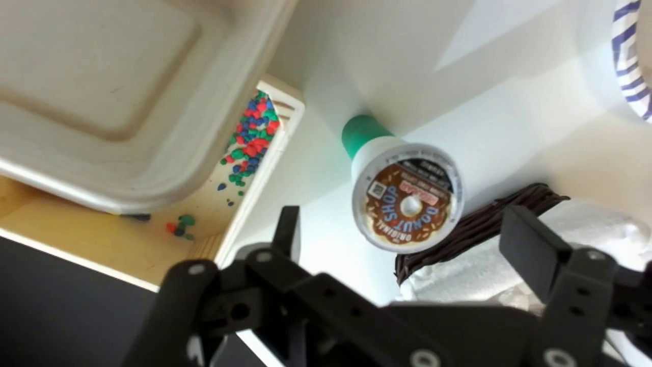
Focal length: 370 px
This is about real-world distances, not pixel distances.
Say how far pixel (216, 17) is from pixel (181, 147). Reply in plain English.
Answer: From pixel (216, 17) to pixel (181, 147) it is 82 mm.
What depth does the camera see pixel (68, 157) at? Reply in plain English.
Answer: The camera sees pixel (68, 157) at a depth of 124 mm.
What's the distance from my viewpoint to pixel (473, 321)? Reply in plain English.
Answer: In camera coordinates, pixel (473, 321) has a depth of 90 mm.
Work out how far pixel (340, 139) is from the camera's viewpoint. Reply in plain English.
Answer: Along the camera's viewing axis, pixel (340, 139) is 254 mm out.
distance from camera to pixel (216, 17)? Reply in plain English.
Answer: In camera coordinates, pixel (216, 17) has a depth of 177 mm.
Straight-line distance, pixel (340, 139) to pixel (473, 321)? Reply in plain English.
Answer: Taking depth into account, pixel (340, 139) and pixel (473, 321) are 178 mm apart.
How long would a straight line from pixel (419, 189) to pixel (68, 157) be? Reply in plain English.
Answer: The real-world distance between pixel (419, 189) and pixel (68, 157) is approximately 133 mm.
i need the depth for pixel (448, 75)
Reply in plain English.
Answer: The z-distance from the camera to pixel (448, 75) is 247 mm.
